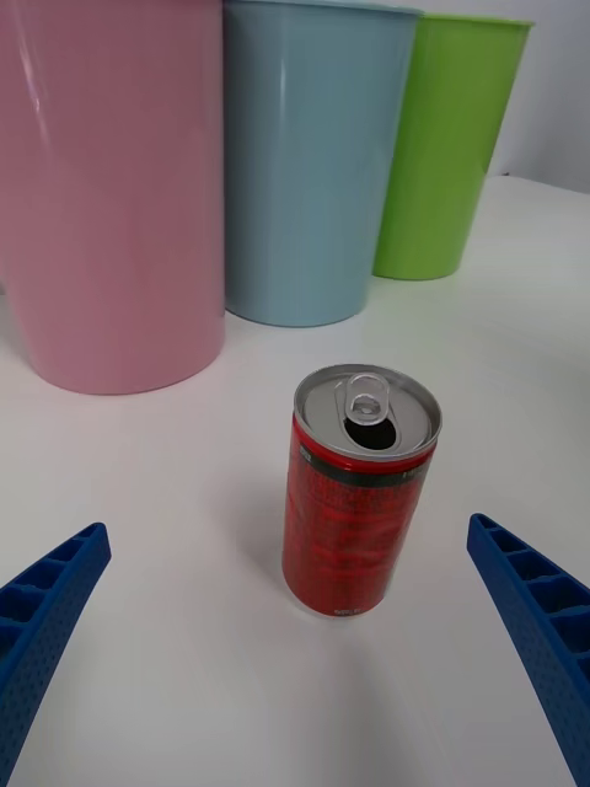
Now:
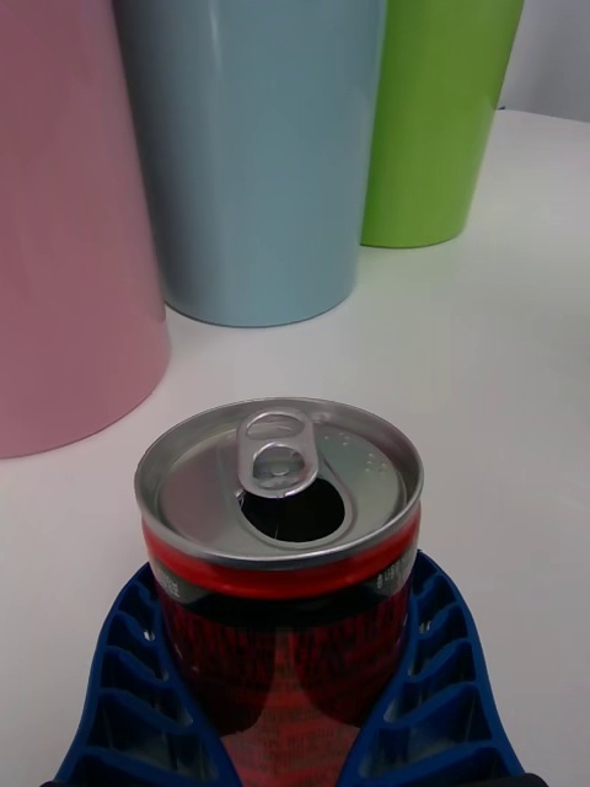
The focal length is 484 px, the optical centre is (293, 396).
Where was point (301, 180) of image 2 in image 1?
[332, 221]
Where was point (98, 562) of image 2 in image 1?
[178, 461]
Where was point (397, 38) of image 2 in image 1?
[409, 125]
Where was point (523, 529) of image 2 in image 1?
[469, 465]
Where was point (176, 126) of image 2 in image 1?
[248, 178]
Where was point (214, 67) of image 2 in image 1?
[280, 142]
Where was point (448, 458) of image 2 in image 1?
hidden
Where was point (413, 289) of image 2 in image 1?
[411, 310]
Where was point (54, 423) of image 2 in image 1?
[146, 374]
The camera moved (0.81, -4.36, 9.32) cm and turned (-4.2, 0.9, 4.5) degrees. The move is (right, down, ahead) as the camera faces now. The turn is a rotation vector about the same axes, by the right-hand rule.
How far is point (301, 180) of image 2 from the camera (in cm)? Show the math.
In image 1: (332, 221)
Lens distortion: small
Without the rotation = (332, 221) rotated by (4.2, -0.9, -4.5) degrees = (310, 178)
Parallax in x = 310 - 301 = 9 px, too small to triangulate
Estimated depth ~ 25.8 cm
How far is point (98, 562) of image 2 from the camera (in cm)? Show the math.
In image 1: (178, 461)
Lens distortion: small
Without the rotation = (178, 461) rotated by (4.2, -0.9, -4.5) degrees = (175, 434)
Parallax in y = 434 - 562 = -128 px
Pixels from centre = 434 - 396 = 38 px
Depth = (focal length * move down - pixels from centre * move ahead) / parallax = (484 * (-4.36) - 38 * 9.32) / (-128) = (-2110.24 - 354.16) / (-128) = -2464.4 / (-128) = 19.3 cm
